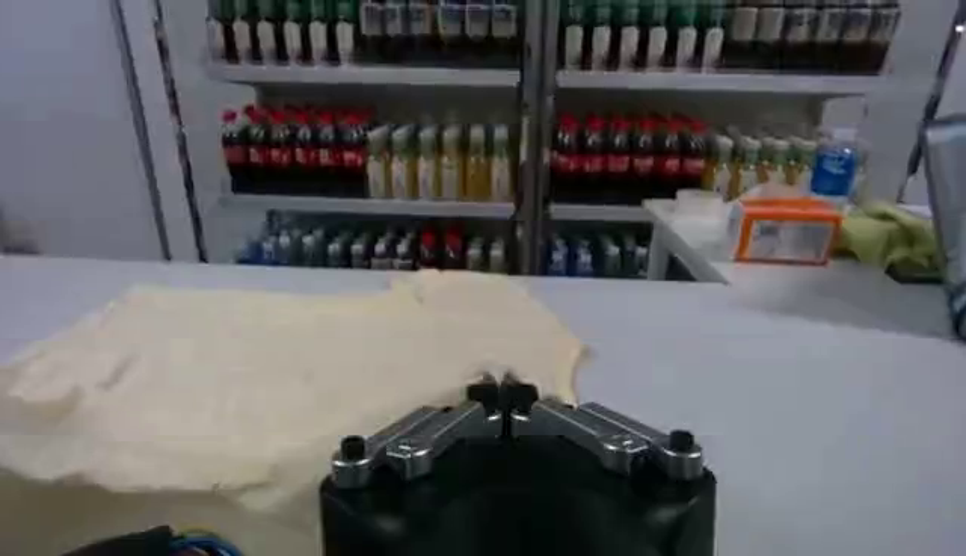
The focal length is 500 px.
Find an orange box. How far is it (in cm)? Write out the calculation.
Pixel: (782, 230)
Edge pixels: (783, 262), (785, 200)
Apparent size = √((785 - 783)² + (262 - 200)²) = 62 px
Physical size ≈ 10.0 cm
Depth = focal length · physical size / apparent size = 500 · 10.0 / 62 = 80.6 cm
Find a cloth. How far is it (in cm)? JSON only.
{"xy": [203, 390], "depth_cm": 45.0}
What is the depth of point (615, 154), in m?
1.402
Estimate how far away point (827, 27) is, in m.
1.282
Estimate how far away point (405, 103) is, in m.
1.675
